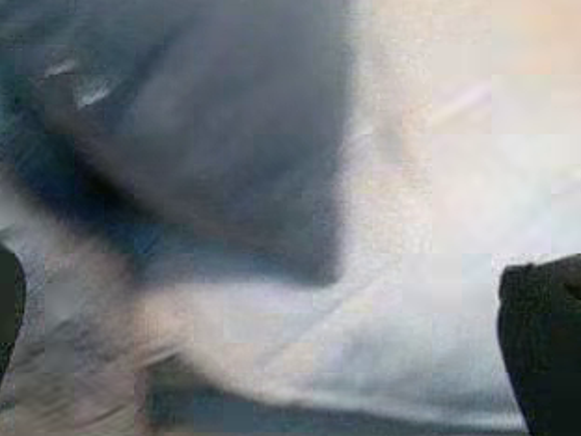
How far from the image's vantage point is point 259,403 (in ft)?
1.424

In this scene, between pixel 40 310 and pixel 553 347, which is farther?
pixel 40 310

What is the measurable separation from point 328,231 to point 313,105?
75 mm

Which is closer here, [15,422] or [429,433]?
[15,422]

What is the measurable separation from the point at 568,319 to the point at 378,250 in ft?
1.205

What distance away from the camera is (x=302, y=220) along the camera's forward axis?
429 millimetres

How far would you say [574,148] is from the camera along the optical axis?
20.04 inches

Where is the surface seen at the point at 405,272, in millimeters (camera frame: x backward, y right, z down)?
(-446, 64, 32)

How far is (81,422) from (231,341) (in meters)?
0.107

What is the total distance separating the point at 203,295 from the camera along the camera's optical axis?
435 mm

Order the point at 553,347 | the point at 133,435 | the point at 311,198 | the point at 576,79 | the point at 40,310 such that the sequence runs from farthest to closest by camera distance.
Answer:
the point at 576,79 → the point at 311,198 → the point at 133,435 → the point at 40,310 → the point at 553,347

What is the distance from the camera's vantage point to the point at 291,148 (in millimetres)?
406

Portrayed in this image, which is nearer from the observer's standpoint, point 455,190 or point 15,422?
point 15,422

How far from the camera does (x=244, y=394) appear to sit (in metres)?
0.426

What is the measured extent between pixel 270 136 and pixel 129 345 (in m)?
0.128

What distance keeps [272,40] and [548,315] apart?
1.037 feet

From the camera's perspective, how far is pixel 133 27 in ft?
1.153

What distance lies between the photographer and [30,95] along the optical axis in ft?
1.175

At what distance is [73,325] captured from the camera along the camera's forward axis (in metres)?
0.329

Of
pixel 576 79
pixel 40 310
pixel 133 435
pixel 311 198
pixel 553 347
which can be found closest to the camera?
pixel 553 347

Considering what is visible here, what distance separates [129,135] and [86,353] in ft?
0.366

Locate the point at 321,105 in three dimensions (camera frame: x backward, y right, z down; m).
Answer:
(-0.414, 0.016, -0.060)

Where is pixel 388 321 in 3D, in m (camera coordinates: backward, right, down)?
(-0.433, 0.053, 0.058)
